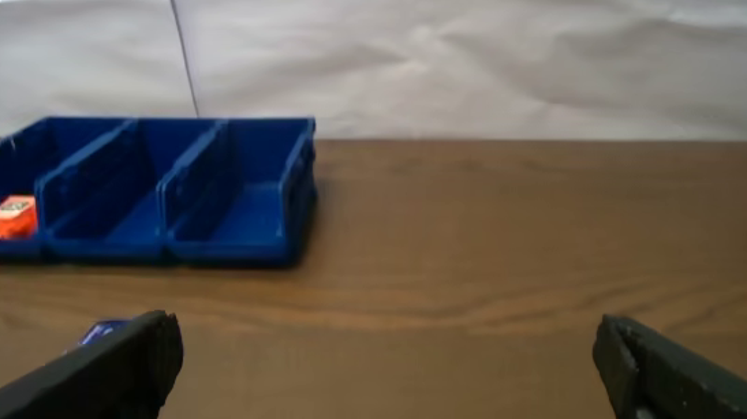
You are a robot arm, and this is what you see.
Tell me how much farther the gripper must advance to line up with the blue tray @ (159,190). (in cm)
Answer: 22.4
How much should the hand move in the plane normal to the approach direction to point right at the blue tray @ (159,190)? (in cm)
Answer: left 18.6, down 9.8
